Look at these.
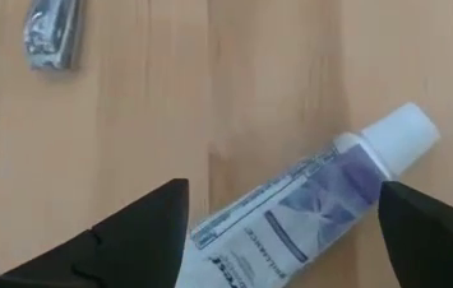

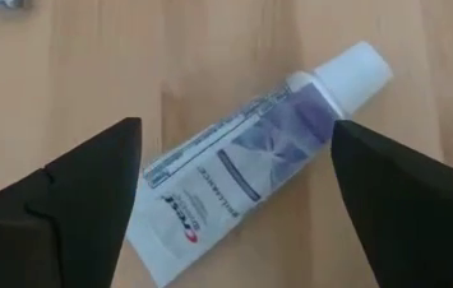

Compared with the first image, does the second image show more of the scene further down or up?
Down.

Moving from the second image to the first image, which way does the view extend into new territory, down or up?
Up.

